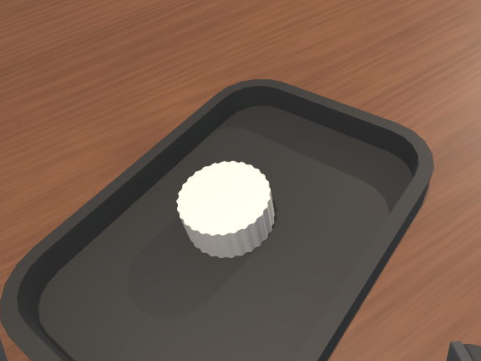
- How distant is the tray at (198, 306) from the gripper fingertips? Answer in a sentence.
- The tray is located 1.8 inches from the end effector's fingertips.
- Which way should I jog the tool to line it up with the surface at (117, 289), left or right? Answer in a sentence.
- Relative to the gripper, the surface at (117, 289) is on the left.
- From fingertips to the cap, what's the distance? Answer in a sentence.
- The distance from the fingertips to the cap is 2.2 inches.
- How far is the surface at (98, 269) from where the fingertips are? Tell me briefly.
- The surface at (98, 269) lies roughly 3.0 inches from the fingertips.
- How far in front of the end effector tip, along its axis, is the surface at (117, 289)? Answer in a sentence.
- The remaining forward travel before the fingers are even with the surface at (117, 289) is 1.8 inches.
